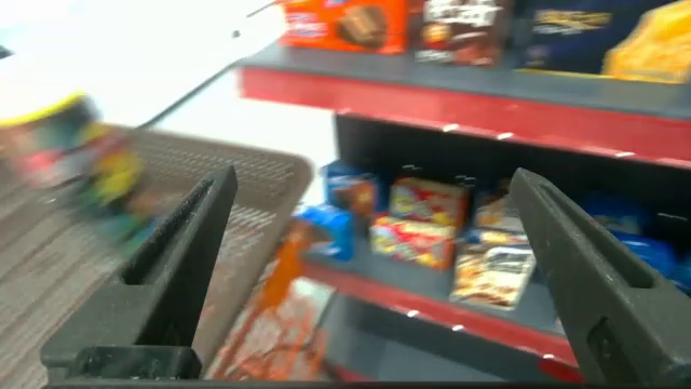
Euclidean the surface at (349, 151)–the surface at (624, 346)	71.6cm
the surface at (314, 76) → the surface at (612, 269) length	39.9cm
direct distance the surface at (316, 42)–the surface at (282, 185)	21.2cm
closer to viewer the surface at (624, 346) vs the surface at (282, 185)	the surface at (624, 346)
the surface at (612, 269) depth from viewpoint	8.4cm
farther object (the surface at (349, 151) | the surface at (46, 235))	the surface at (349, 151)
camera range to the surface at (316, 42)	48.4cm
